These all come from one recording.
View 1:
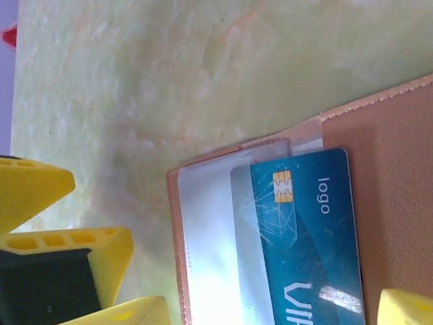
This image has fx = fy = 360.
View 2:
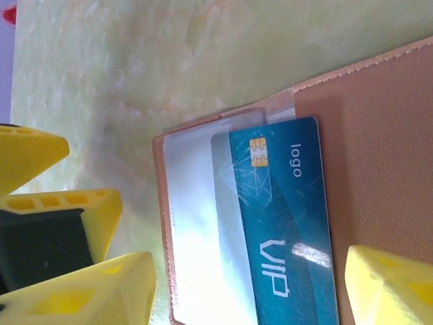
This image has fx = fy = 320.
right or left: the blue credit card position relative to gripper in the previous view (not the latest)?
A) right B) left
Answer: A
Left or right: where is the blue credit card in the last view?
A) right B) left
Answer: A
